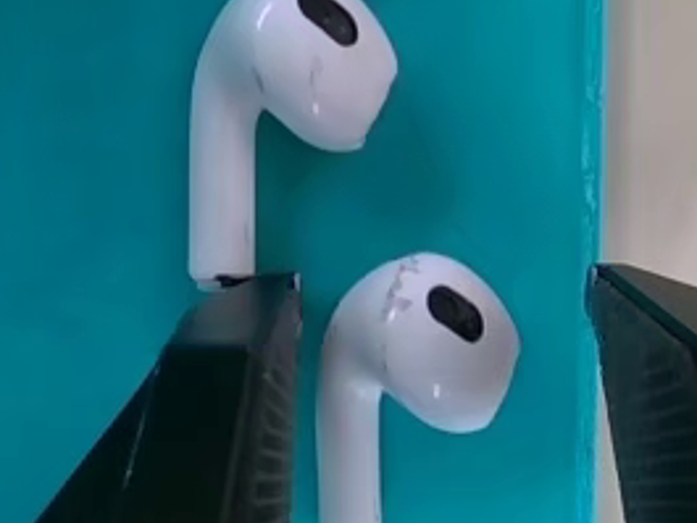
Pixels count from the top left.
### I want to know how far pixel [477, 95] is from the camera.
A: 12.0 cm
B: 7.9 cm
A: 12.0 cm

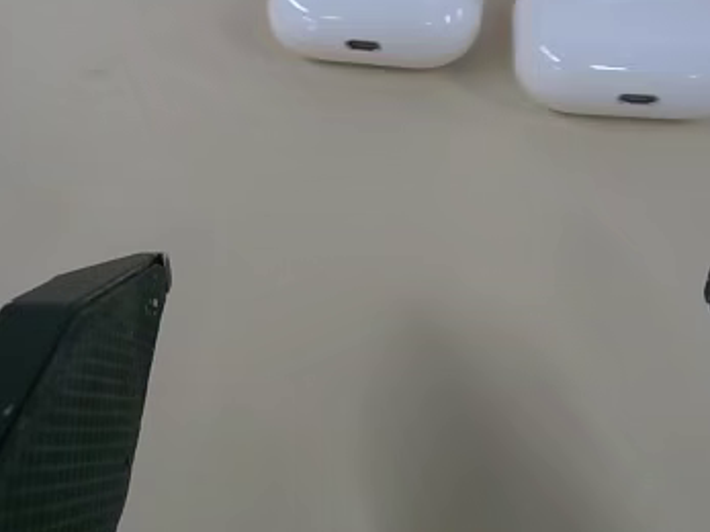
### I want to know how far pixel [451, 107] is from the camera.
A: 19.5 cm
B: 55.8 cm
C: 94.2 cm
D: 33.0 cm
A: 19.5 cm

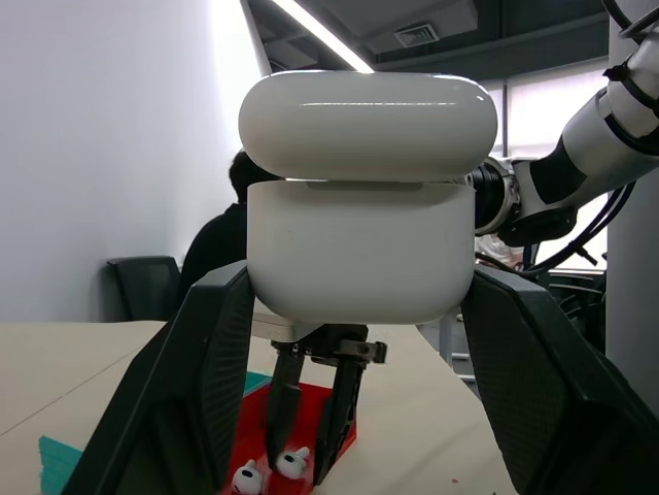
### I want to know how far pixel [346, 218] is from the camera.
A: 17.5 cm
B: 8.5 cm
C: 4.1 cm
B: 8.5 cm

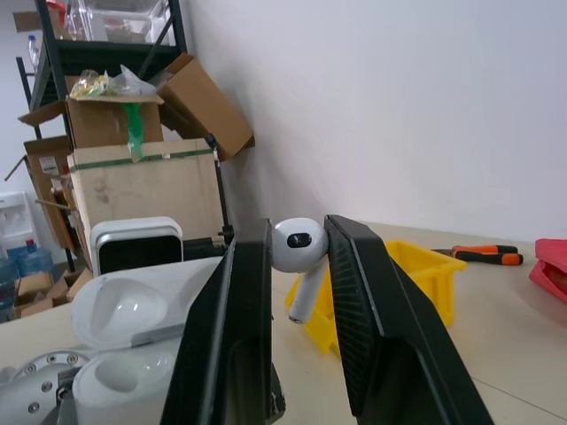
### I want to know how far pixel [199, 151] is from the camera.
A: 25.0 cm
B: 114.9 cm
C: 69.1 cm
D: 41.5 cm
B: 114.9 cm

